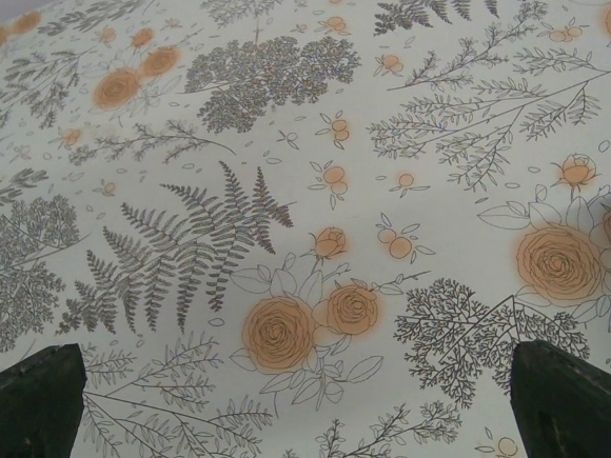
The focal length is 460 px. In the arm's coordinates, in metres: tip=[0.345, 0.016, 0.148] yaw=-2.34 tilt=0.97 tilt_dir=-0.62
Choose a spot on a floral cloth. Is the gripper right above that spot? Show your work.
Floral cloth: at (354, 162)
Going straight down, the gripper lands at: (359, 420)
Error right in the image ≈ 0.008 m
Error up in the image ≈ 0.143 m
Image right, in the arm's axes = (cos(yaw), sin(yaw)) = (cos(-2.34), sin(-2.34)) = (-0.696, -0.718)
Image up, in the arm's axes = (-sin(yaw), cos(yaw)) = (0.718, -0.696)
Move = error right × image right + error up × image up = 0.008 × (-0.696, -0.718) + 0.143 × (0.718, -0.696) = (0.097, -0.105) m
Target = tip + move = (0.345, 0.016) + (0.097, -0.105) = (0.442, -0.089) m
Distance to move = √(0.097² + (-0.105)²) = 0.143 m
Lined up (within 0.02 m)? 0.143 ≥ 0.02, so no
